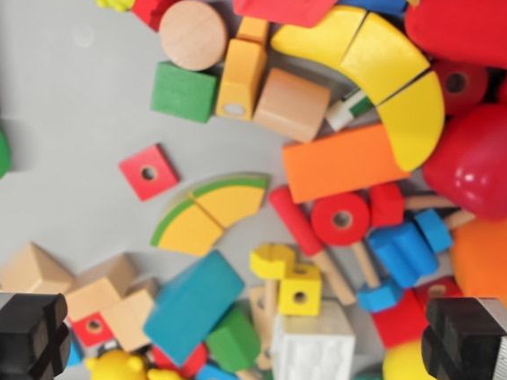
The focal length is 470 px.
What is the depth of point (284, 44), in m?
0.314
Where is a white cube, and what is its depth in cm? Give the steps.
Pixel: (311, 347)
Endpoints: (271, 348), (354, 348)
Apparent size = 354 − 271 = 83 px
Real size ≈ 6.7 cm
Depth = focal length × real size / apparent size = 470 × 6.7 / 83 = 37.9 cm
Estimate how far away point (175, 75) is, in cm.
30.8
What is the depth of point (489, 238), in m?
0.353
